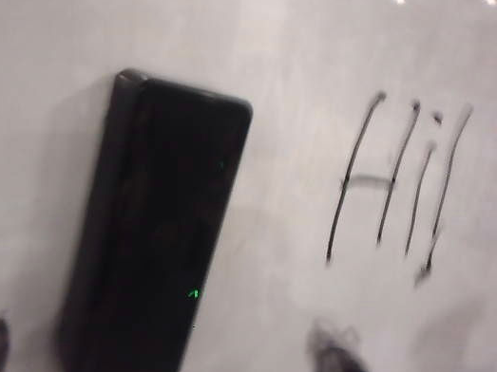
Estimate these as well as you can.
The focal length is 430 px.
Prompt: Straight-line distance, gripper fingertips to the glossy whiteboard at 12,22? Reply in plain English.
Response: approx 104 mm

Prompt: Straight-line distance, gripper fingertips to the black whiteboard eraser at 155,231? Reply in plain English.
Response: approx 59 mm

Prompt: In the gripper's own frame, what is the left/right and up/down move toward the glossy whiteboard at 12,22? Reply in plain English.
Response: The gripper should go 50 mm left and 53 mm up.

